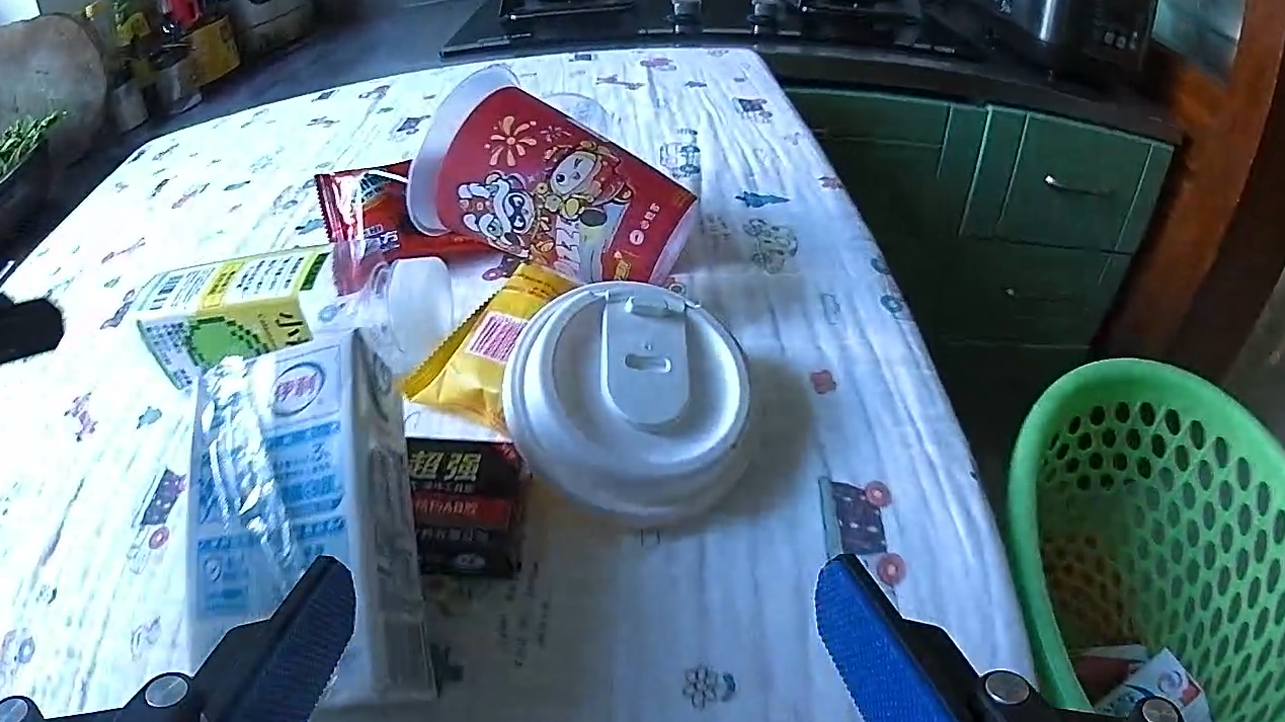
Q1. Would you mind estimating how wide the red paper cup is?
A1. 6 cm.

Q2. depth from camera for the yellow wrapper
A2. 23 cm.

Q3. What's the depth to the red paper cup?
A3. 25 cm.

